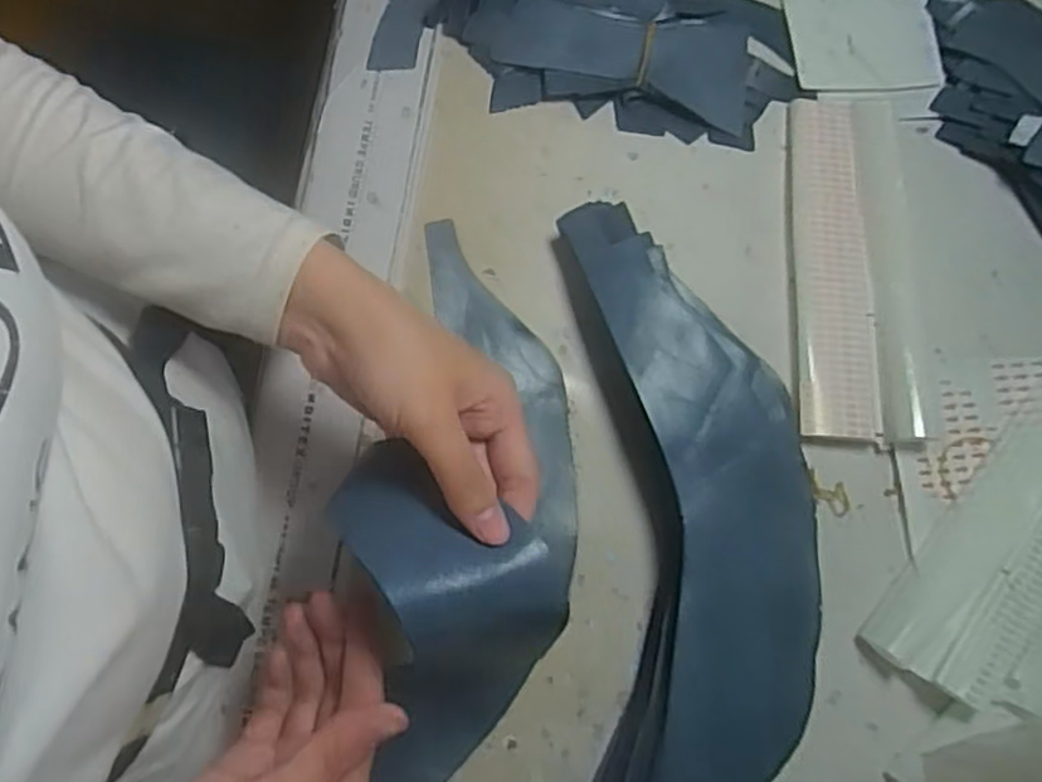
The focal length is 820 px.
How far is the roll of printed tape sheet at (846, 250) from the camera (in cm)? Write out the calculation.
Edge pixels: (844, 99), (865, 445)
Actual span ≈ 20.1 cm
Span in pixels = sqrt((865 - 844)^2 + (445 - 99)^2) = 347 px
Depth = focal length * actual span / span in pixels = 820 * 20.1 / 347 = 47.5 cm
